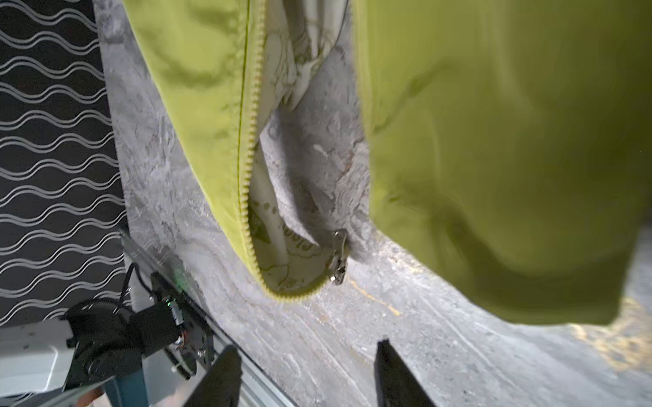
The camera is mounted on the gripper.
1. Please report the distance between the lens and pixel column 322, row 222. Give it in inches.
Maybe 8.6 in.
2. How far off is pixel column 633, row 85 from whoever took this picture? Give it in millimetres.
Its depth is about 104 mm.
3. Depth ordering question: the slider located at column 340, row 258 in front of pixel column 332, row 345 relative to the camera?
Yes.
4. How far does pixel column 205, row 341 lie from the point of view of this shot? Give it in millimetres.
Maybe 390 mm.
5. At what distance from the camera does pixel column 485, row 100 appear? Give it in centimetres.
It's 12.6 cm away.
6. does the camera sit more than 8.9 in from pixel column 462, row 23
No.
